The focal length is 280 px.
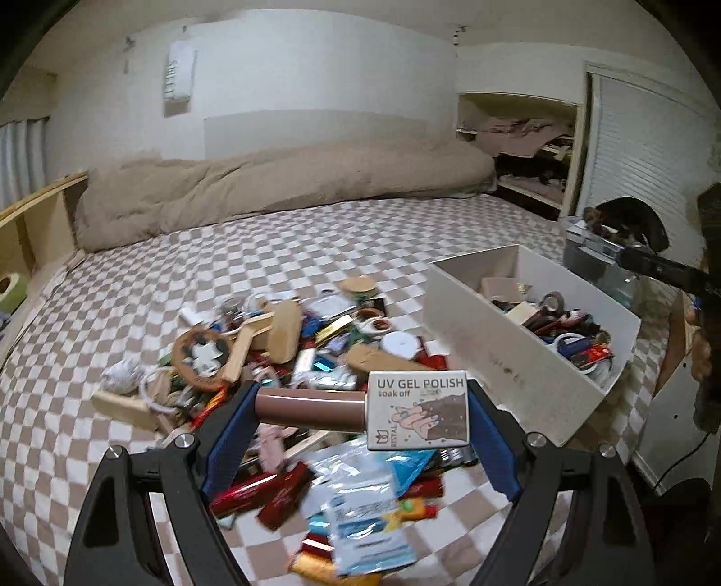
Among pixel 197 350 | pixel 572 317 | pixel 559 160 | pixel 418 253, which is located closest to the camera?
pixel 197 350

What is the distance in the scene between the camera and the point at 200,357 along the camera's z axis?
0.304 m

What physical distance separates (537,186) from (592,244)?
963 millimetres

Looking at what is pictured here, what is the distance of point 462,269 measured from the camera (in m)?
0.443

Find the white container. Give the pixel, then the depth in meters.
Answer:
(495, 356), 0.318 meters

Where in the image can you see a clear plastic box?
(599,257)

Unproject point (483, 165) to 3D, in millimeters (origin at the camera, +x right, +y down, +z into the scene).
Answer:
(619, -708, 1132)

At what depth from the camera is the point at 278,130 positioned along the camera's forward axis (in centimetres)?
102.3

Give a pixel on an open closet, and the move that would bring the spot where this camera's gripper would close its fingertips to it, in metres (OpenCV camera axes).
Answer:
(518, 149), offset (0.791, -0.823, 0.899)

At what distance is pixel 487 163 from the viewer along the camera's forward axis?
1.131 meters

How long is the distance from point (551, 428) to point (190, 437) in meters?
0.349

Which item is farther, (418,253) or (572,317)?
(418,253)

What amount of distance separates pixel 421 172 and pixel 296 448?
112.9cm

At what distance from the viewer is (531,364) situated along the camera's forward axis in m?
0.267

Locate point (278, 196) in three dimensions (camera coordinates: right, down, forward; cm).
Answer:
(-28.4, -40.3, 90.8)

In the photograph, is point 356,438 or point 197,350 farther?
point 197,350

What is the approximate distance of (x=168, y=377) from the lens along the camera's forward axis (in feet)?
0.981

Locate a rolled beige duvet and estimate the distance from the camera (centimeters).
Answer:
[279, 185], 90.9 centimeters

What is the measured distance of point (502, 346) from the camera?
0.304m

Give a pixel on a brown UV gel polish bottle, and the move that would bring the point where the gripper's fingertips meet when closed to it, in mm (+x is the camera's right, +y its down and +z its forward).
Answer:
(405,410), offset (18, 2, -35)

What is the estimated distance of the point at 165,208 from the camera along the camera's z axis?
2.443 feet

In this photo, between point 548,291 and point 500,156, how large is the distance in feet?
3.847
